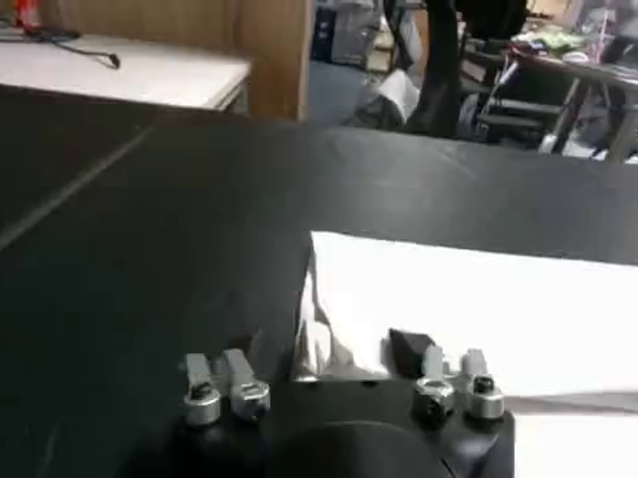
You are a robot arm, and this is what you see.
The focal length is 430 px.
nearer to lens (the spot at x=586, y=431 / the spot at x=625, y=226) ... The spot at x=586, y=431.
the spot at x=500, y=212 depth ... 0.419 meters.
viewer distance to the spot at x=86, y=196 ... 0.354 meters.
the spot at x=170, y=355 camera depth ... 0.224 meters.
the spot at x=228, y=24 distance from viewpoint ... 1.285 meters.
the spot at x=322, y=161 observed depth ... 0.483 meters.
